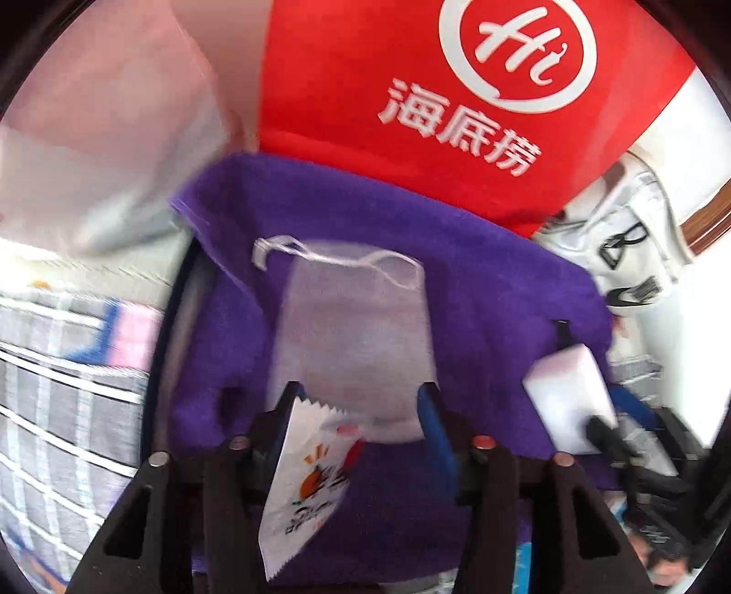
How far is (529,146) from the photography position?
11.9cm

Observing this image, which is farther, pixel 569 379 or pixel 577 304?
pixel 577 304

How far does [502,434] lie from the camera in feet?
0.509

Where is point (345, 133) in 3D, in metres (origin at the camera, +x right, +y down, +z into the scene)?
(-0.009, -0.101, 0.131)

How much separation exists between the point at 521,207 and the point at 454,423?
16.3 centimetres

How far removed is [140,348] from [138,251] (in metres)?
0.063

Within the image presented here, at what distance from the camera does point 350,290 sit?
15.3cm

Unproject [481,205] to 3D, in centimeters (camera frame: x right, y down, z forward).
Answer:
(8.3, -7.7, 17.0)

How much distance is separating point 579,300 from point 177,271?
31.3 cm

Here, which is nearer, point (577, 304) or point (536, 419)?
point (536, 419)

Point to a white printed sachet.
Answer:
[311, 480]

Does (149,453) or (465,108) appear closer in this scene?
(149,453)

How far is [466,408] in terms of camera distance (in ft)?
0.504

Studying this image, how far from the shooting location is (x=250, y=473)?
6.7 centimetres

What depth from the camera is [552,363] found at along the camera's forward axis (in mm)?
163

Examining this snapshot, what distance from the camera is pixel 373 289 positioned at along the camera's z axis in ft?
0.518

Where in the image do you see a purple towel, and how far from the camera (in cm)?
[480, 283], 19.2 cm

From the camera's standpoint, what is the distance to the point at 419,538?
11.5 centimetres

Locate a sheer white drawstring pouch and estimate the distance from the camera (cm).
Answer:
[352, 329], 14.6 cm

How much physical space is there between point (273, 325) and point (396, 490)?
105 mm
